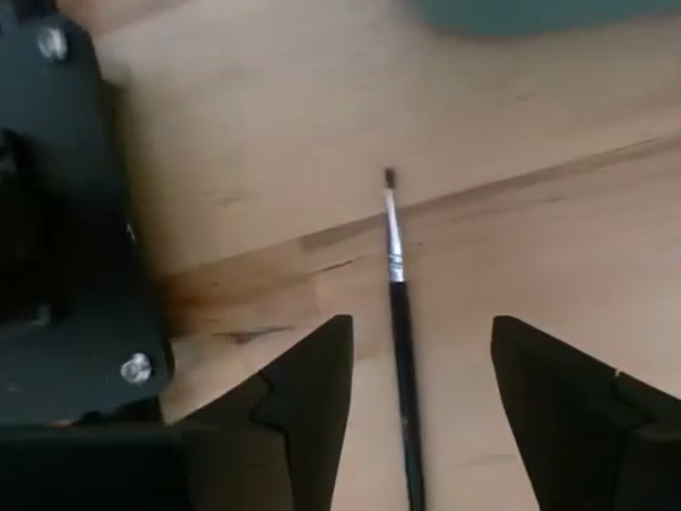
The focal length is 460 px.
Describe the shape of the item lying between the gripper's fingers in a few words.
Long, thin and straight
Which way, and how far, should the hand shift sideways to be centered on the thin dark-handled brush at [397, 304], in cm?
0.6 centimetres left
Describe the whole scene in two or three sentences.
A thin paintbrush with a black handle and a silver ferrule lies on a light wooden surface, between the open dark fingers of a gripper. A black piece of equipment with visible screws is at the left. Part of a blurry green object shows at the top right.
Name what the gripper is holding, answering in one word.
Nothing
